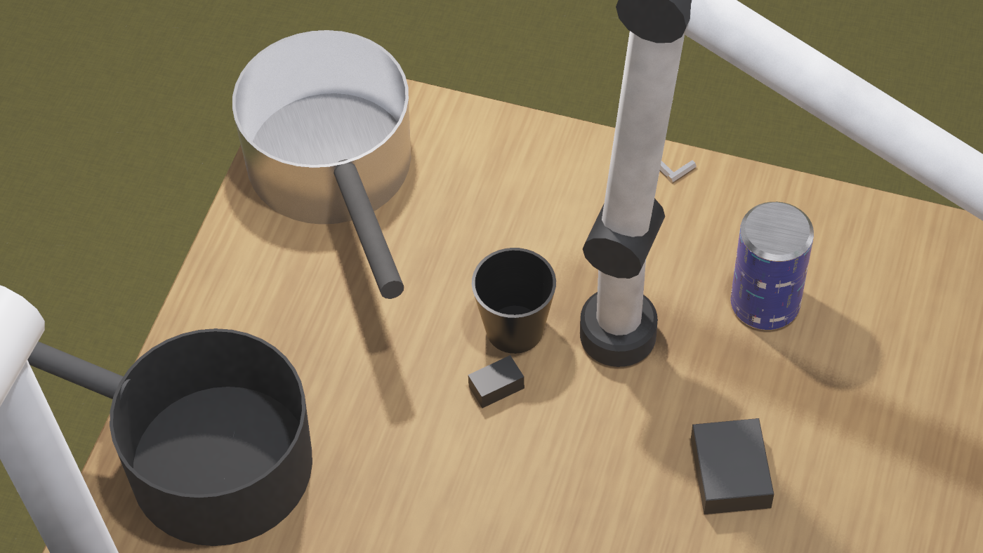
Of the cup at (514, 297) and the spot at (418, 76), the one nearer the lens is the cup at (514, 297).
Weighing the spot at (632, 49) against the box at (731, 466) for camera distance, the nearer is the spot at (632, 49).
The image puts the pot at (204, 431) at a depth of 1.87 meters.
From the camera's viewpoint, the farther of the spot at (720, 29) and the spot at (263, 105) is the spot at (263, 105).
The depth of the spot at (350, 164) is 1.93 meters.
From the viewpoint of this photo, the spot at (328, 120) is 2.08 meters away.
From the viewpoint of this photo, the spot at (268, 516) is 1.80 meters away.
